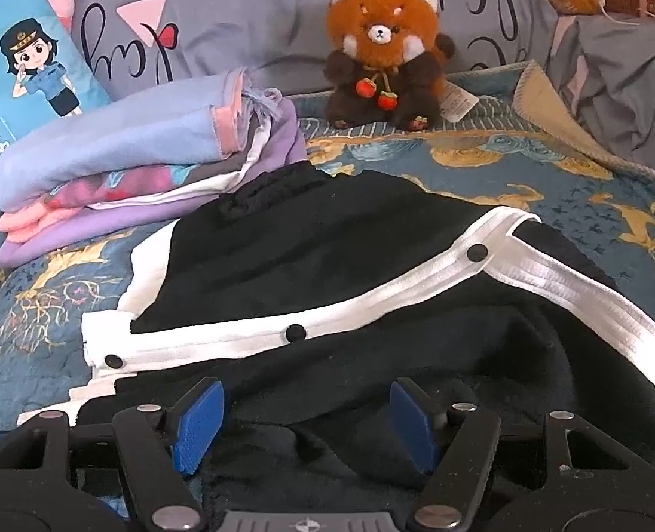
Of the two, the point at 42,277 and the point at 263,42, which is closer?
the point at 42,277

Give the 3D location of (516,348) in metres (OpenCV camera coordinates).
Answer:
(0.098, 0.042, 0.212)

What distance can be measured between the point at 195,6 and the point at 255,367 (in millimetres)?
680

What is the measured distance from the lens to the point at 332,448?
0.616 feet

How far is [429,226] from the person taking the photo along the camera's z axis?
28.7cm

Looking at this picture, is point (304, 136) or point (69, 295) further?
point (304, 136)

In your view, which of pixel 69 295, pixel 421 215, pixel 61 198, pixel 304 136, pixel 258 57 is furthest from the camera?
pixel 258 57

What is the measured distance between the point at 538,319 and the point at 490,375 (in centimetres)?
3.9

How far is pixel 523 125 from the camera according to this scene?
1.932 ft

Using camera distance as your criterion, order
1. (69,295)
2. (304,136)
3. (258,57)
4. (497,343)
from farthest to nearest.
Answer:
1. (258,57)
2. (304,136)
3. (69,295)
4. (497,343)

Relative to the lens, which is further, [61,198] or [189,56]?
[189,56]

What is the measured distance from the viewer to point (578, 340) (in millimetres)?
194

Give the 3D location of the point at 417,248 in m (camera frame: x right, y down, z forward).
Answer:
(0.056, -0.011, 0.275)

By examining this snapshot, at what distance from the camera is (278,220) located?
0.321 m

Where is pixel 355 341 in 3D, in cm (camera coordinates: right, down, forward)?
(1.5, 4.0, 23.1)

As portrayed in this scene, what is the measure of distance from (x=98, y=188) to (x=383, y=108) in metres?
0.375

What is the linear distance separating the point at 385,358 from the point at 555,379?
87mm

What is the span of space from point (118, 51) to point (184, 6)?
0.154m

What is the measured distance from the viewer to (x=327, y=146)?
0.550 metres

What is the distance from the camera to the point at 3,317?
35.3 centimetres

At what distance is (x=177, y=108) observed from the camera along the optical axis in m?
0.437

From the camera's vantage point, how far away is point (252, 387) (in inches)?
8.59

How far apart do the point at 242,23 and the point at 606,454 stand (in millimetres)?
760
